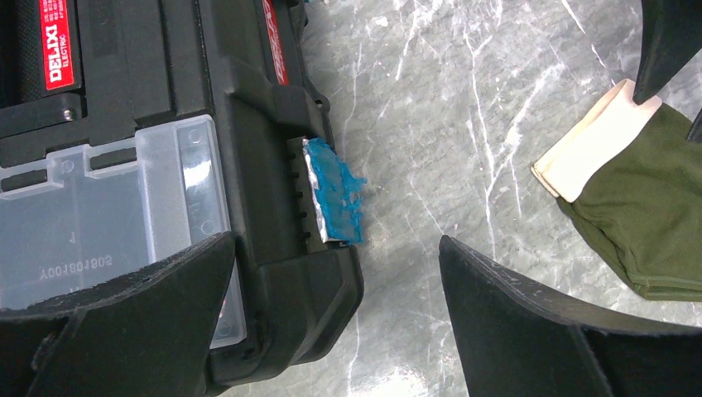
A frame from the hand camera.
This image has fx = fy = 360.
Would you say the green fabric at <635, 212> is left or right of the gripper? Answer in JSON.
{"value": "right"}

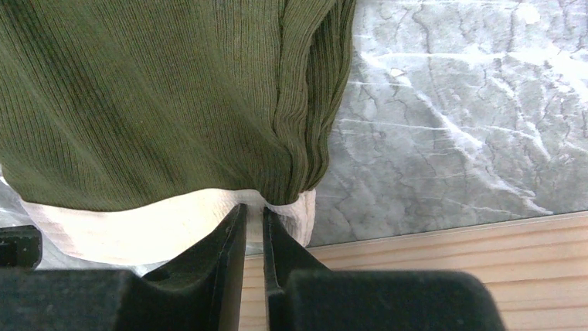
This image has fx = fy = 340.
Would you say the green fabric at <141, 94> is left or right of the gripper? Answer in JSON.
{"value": "left"}

